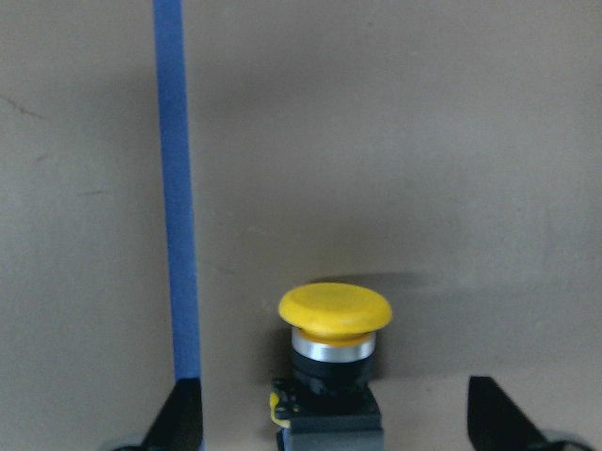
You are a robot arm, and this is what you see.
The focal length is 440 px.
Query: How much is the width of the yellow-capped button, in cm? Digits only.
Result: 3.8
